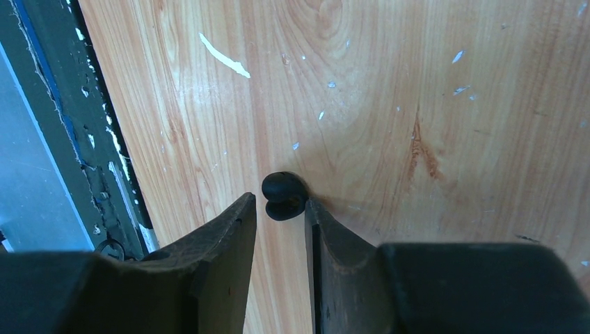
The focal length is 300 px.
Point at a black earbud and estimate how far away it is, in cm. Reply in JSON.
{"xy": [283, 191], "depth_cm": 14.8}
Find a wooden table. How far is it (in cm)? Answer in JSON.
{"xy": [417, 83], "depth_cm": 10.5}
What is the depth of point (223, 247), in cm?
8.5
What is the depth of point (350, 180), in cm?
13.5
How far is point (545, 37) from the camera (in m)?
0.08
